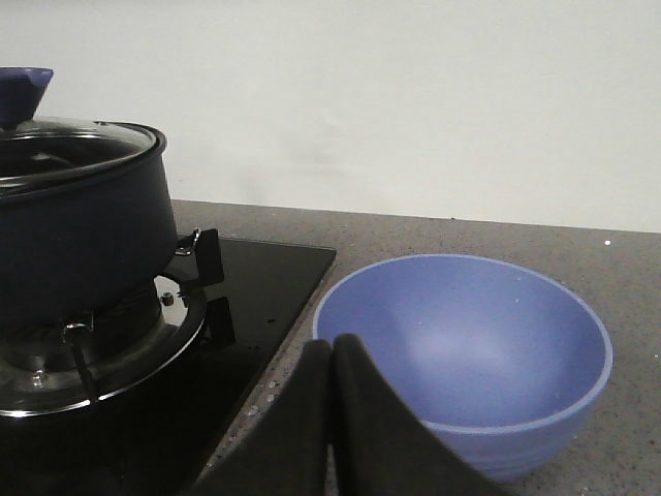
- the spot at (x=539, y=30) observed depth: 18.4 inches
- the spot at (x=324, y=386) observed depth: 3.5 inches
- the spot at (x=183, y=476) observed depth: 10.6 inches
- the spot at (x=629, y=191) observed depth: 20.0 inches
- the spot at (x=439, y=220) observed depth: 21.6 inches
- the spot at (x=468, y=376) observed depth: 12.2 inches
